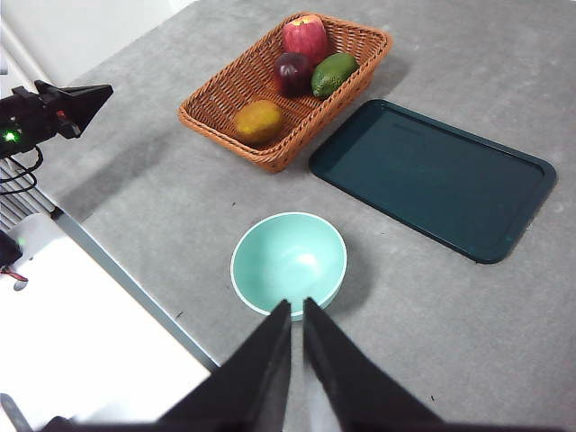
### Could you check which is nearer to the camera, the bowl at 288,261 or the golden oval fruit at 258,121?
The bowl

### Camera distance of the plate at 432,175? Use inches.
Approx. 19.8in

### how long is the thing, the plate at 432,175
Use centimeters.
Approx. 26.9cm

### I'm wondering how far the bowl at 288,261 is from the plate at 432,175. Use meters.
Approx. 0.209m

